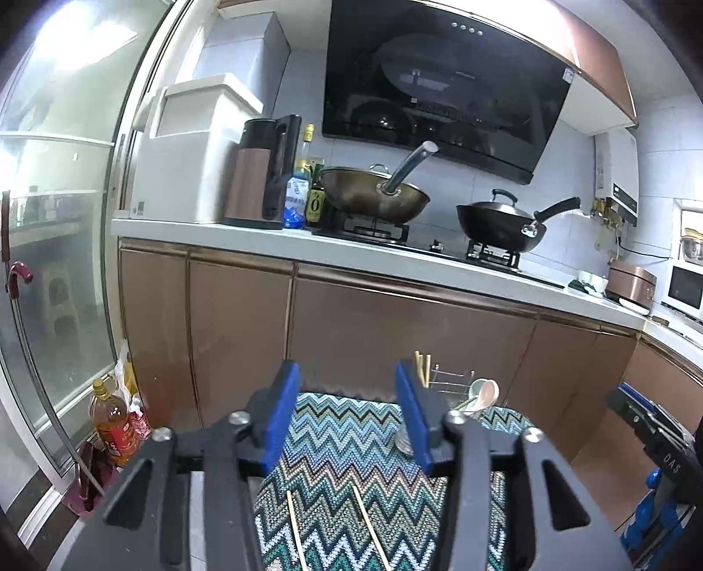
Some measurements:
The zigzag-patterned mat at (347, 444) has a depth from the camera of 17.8 in.
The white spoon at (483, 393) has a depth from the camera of 15.9 in.
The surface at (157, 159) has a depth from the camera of 18.6 in.
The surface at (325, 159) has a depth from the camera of 39.1 in.
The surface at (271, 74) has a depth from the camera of 30.3 in.
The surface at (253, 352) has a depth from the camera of 23.0 in.
